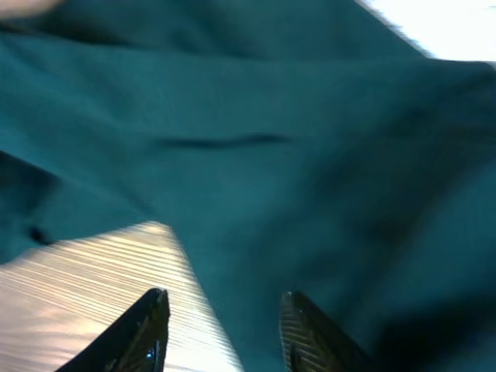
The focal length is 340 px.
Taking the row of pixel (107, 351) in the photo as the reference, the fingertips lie above it.
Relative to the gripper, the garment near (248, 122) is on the right.
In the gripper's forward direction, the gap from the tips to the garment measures 13.6 centimeters.
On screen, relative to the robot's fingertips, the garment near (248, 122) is higher.
